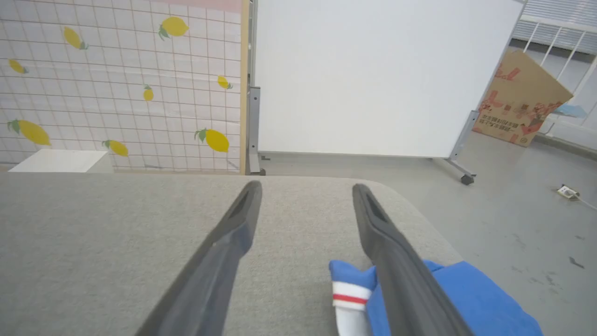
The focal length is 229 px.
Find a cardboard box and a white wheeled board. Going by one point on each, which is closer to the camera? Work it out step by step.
Cardboard box: at (523, 102), depth ≈ 174.4 cm
White wheeled board: at (373, 79), depth ≈ 95.5 cm
Comparison: 95.5 < 174.4
Closer: white wheeled board
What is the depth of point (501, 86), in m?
1.772
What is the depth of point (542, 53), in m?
2.132
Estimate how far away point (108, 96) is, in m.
0.663
